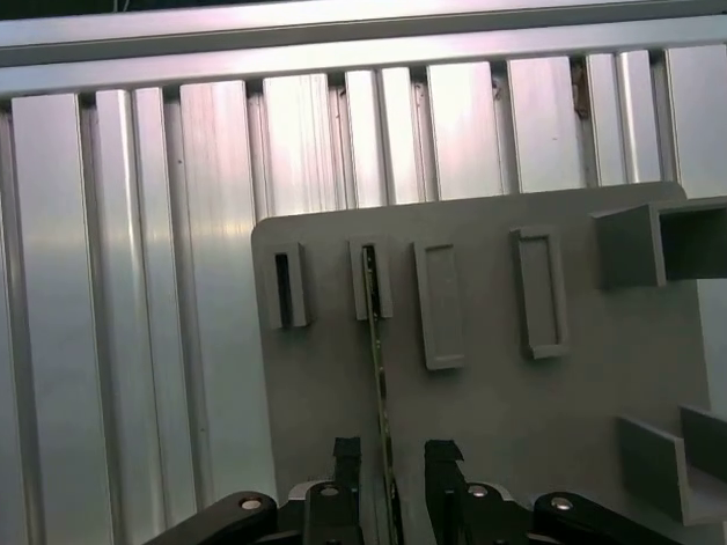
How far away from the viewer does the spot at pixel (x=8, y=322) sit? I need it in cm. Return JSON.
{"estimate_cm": 21.2}
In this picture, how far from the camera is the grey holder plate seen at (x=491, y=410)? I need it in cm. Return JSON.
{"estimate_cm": 21.1}
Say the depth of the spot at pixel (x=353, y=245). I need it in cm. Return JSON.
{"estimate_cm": 19.8}
